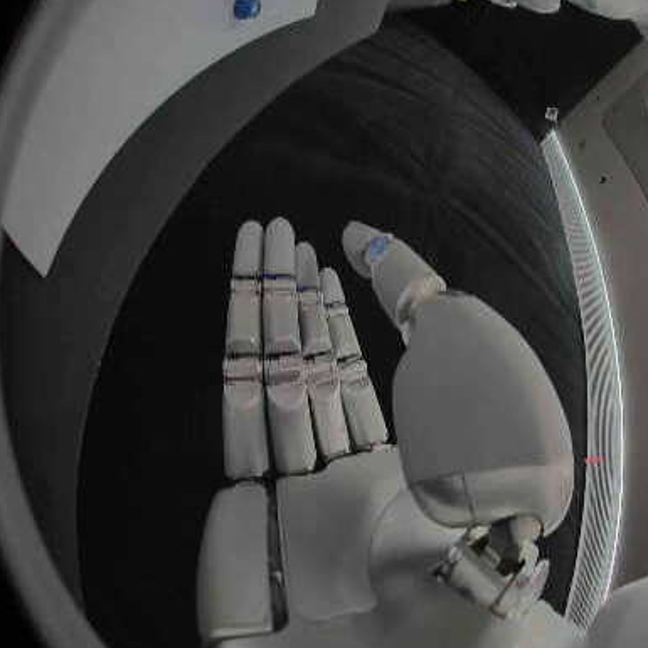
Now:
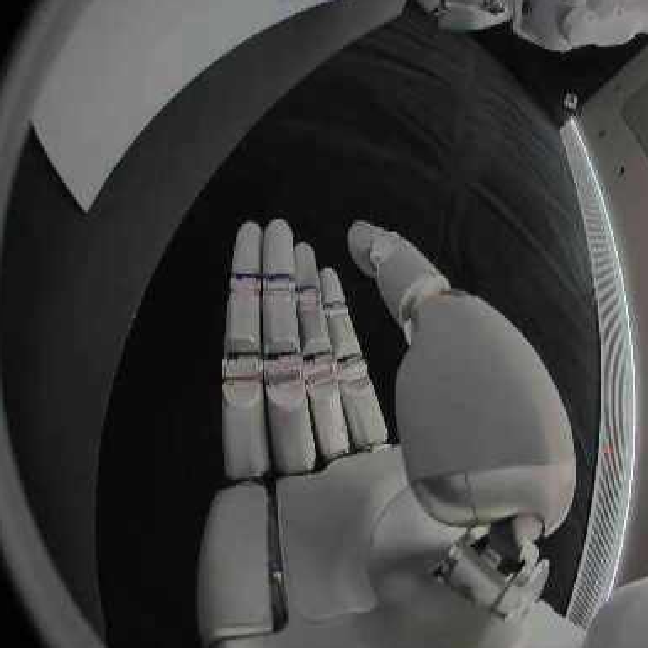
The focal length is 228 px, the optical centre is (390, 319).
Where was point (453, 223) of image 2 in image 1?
[433, 242]
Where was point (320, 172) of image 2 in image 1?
[297, 195]
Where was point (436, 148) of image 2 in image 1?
[416, 167]
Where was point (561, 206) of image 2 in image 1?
[542, 218]
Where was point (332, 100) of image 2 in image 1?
[310, 119]
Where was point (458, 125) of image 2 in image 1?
[438, 142]
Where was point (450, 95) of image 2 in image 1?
[430, 111]
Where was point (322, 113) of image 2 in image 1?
[299, 133]
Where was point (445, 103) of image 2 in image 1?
[425, 120]
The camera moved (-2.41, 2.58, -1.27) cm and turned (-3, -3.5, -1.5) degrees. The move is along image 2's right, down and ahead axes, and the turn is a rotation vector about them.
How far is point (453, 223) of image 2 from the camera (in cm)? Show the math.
Match in image 1: (433, 242)
Lens distortion: too large to triangulate
Estimated depth ~ 88.4 cm
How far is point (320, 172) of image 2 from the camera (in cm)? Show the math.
Match in image 1: (297, 195)
Lens distortion: too large to triangulate
Estimated depth ~ 71.0 cm
